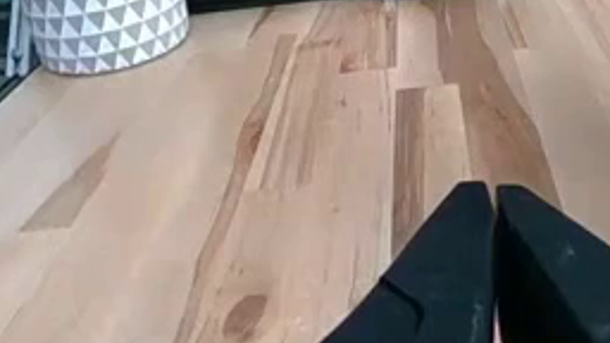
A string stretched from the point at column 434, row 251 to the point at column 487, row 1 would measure 25.1 inches.
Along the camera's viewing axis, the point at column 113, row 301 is 16.0 inches out.
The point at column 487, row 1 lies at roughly 26.8 inches from the camera.
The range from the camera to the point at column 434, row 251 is 3.2 inches.
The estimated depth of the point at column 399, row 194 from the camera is 17.2 inches.
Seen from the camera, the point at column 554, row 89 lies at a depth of 20.1 inches.
